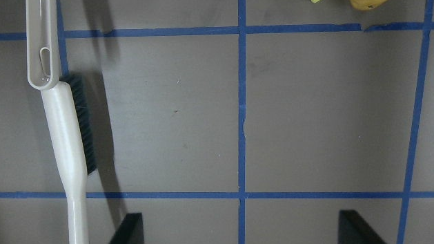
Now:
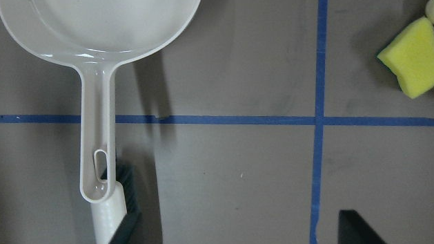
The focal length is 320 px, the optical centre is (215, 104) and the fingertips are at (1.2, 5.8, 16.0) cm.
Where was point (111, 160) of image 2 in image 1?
[54, 55]
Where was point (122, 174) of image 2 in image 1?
[71, 80]
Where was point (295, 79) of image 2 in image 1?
out of view
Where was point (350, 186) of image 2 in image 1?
[270, 87]
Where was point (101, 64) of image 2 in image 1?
out of view
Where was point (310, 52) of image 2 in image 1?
out of view
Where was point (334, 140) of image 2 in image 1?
[256, 47]
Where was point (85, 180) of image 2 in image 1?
[33, 72]
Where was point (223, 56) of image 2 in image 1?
out of view
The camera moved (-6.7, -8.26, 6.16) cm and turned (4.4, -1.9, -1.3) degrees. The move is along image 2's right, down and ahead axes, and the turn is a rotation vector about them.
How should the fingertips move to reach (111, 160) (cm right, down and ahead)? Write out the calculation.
In image 1: (54, 55)
Lens distortion: small
Without the rotation = (54, 55) rotated by (-4.4, 1.9, 1.3) degrees = (69, 77)
Parallax in y = 77 - 160 = -83 px
Pixels from centre = 77 - 104 = -27 px
Depth = (focal length * move down - pixels from centre * move ahead) / parallax = (320 * (-8.26) - (-27) * 6.16) / (-83) = (-2643.2 - (-166.32)) / (-83) = -2476.88 / (-83) = 29.8 cm
Right of the camera = (x - centre x) * depth / focal length = (111 - 215) * 29.8 / 320 = -9.7 cm
Down from the camera = (y - centre y) * depth / focal length = (160 - 104) * 29.8 / 320 = 5.2 cm
Offset = (right, down, depth) - fingertips = (-9.7, 5.2, 29.8) - (1.2, 5.8, 16.0) = (-10.9, -0.6, 13.8) cm
Would the fingertips close on that exact spot? no
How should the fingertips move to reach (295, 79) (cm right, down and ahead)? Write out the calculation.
In image 1: out of view, so can't triangulate
Depth: about 35.9 cm
Right of the camera = (x - centre x) * depth / focal length = (295 - 215) * 35.9 / 320 = 9.0 cm
Down from the camera = (y - centre y) * depth / focal length = (79 - 104) * 35.9 / 320 = -2.8 cm
Offset = (right, down, depth) - fingertips = (9.0, -2.8, 35.9) - (1.2, 5.8, 16.0) = (7.8, -8.6, 19.9) cm
Would the fingertips close on that exact spot? no
